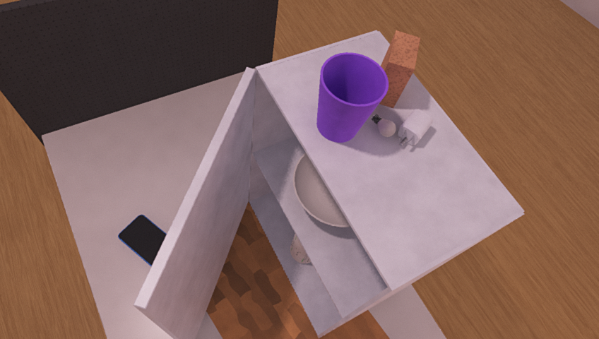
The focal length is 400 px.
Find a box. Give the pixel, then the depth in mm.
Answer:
[399, 65], 526 mm

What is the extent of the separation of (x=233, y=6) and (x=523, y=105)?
5.942 feet

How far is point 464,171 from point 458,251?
118 millimetres

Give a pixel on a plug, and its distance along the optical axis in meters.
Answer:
[414,127], 0.550 meters

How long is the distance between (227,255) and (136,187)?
287 millimetres

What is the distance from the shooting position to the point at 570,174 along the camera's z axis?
1.994 metres

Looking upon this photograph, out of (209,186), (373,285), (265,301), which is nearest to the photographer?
(209,186)

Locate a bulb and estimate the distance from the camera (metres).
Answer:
(384, 126), 0.555 metres

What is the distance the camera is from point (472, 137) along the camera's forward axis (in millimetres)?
2024

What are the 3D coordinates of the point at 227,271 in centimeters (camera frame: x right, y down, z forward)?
(-16.6, 23.5, 92.9)

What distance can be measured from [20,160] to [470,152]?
5.726 ft

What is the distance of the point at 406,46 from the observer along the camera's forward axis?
0.544m

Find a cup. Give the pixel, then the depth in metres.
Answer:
(350,87), 0.545 metres

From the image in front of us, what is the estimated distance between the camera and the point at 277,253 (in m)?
0.959

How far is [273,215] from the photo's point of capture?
1.004m

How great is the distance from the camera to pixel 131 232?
0.935m

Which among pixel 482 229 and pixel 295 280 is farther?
pixel 295 280

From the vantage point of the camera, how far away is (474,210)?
0.533 metres

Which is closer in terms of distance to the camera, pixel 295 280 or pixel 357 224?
pixel 357 224

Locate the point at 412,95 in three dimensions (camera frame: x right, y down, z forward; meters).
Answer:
(0.173, -0.112, 0.616)

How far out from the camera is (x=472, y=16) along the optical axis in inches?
97.67
